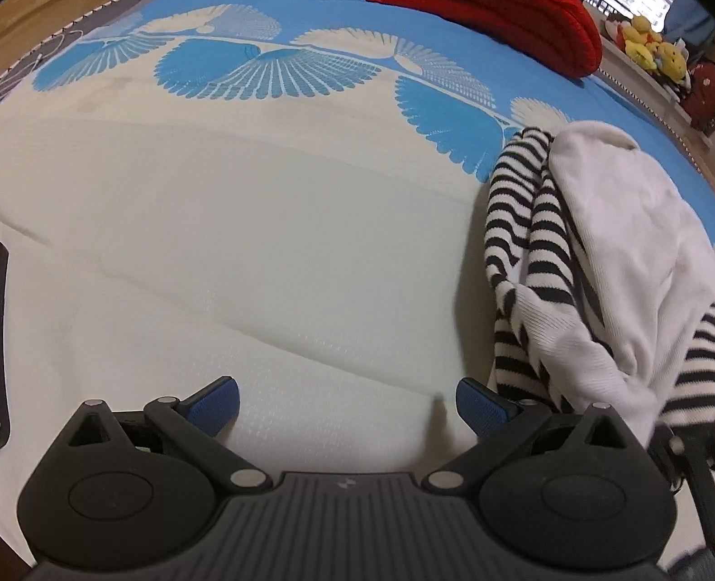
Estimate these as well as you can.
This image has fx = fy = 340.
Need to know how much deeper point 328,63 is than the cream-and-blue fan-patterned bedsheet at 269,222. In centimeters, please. The range offset of point 328,63 beyond the cream-and-blue fan-patterned bedsheet at 269,222 is 11.6 cm.
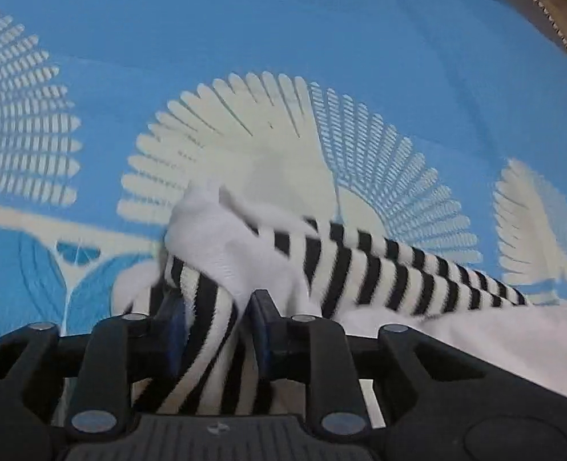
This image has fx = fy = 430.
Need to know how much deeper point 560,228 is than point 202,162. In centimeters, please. The range offset of point 560,228 beyond point 202,162 is 16.7 cm.
